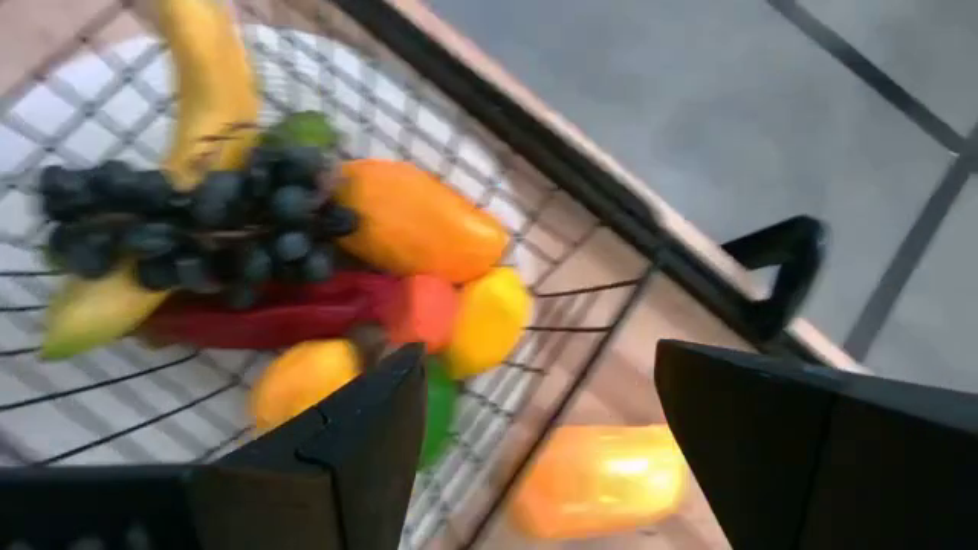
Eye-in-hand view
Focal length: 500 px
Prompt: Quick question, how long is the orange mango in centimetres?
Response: 9.5

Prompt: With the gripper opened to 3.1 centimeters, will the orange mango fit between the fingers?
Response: No

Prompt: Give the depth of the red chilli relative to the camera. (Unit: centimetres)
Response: 26.5

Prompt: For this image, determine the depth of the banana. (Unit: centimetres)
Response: 25.1

